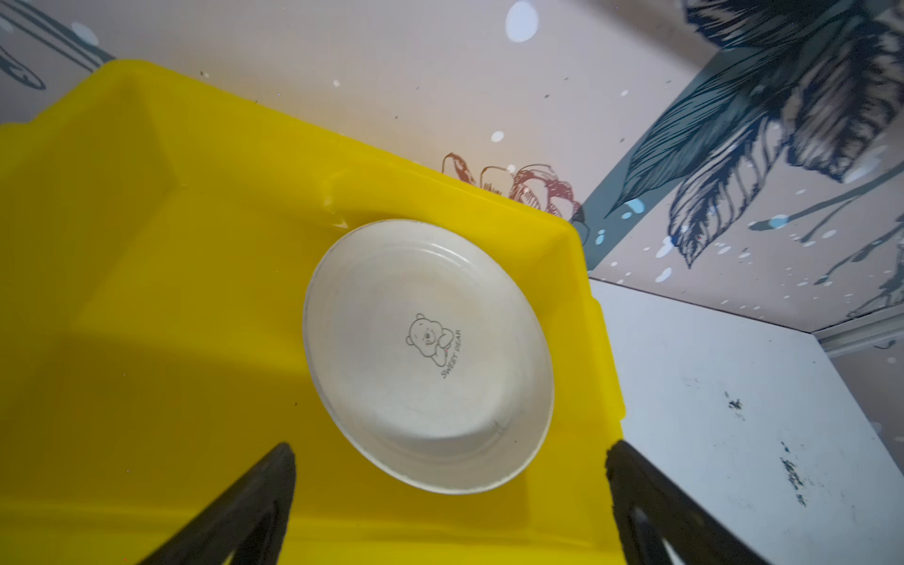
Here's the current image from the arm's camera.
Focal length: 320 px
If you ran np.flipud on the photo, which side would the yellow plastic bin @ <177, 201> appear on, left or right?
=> left
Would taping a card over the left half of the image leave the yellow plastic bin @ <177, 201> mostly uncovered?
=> no
